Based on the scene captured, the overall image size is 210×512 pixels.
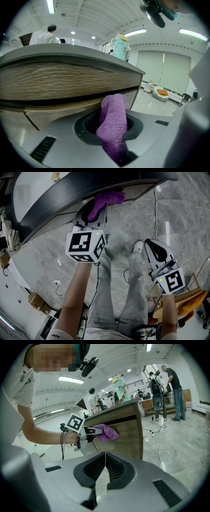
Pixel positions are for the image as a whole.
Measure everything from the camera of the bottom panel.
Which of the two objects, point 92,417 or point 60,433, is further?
point 92,417

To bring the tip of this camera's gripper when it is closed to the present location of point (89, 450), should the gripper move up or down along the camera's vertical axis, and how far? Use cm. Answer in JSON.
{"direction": "down", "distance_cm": 20.9}

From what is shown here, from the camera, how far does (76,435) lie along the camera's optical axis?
20.4 centimetres

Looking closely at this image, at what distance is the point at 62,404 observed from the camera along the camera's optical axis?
2.98m

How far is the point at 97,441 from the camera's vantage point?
39.6 centimetres

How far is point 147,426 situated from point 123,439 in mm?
1490

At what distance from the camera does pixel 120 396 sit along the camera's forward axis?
27.6 cm

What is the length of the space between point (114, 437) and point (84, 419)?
0.18 meters

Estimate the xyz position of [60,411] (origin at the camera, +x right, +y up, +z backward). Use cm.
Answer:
(-426.8, 155.2, -370.1)

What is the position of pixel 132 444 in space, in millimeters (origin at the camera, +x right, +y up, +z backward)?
(162, -103, -264)

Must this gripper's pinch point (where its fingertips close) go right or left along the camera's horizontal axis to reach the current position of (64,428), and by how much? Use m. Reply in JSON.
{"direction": "left", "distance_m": 1.946}

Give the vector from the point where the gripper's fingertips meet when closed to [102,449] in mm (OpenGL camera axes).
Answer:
(-14, -138, -304)

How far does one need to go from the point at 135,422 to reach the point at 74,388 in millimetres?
3615

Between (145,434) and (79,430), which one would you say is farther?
(145,434)

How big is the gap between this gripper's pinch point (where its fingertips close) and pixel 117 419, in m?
0.18

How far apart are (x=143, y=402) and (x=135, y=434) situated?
2.50m

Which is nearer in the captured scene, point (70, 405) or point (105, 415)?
point (105, 415)

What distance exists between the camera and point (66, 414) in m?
4.30

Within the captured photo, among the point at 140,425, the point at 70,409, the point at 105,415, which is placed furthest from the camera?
the point at 70,409

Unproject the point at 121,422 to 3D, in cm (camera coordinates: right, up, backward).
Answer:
(8.1, 2.4, -24.5)

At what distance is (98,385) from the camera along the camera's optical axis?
2924 millimetres

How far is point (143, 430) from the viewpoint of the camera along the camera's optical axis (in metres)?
1.15

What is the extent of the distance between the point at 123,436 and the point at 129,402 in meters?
0.17

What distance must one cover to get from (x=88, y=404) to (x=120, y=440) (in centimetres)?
402.4

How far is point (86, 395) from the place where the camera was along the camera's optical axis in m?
3.27

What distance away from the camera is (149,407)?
1.71 metres

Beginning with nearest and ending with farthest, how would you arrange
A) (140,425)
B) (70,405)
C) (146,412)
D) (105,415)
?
(140,425), (105,415), (146,412), (70,405)
